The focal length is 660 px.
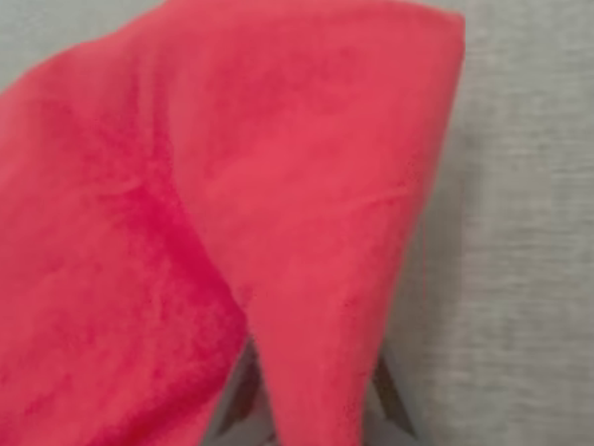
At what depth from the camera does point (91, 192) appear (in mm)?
131

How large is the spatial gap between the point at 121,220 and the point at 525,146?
0.079 metres

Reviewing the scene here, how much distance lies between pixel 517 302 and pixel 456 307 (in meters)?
0.010

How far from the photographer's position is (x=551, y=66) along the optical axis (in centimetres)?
14.0

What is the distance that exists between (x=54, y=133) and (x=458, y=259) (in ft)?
0.276

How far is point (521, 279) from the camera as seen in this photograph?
0.109m

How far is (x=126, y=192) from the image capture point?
130 millimetres

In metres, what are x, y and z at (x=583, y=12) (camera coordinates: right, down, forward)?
(0.063, -0.046, 0.148)

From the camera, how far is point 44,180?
134 mm

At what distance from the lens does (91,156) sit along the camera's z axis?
13.5cm

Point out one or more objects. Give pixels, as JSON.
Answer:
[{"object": "red cloth", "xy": [44, 350]}]

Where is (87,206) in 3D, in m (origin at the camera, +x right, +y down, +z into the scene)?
(-0.040, -0.003, 0.130)

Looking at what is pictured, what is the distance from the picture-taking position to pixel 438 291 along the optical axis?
0.115m

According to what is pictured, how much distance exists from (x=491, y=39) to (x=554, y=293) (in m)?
0.072

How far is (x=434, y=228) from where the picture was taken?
12.3cm
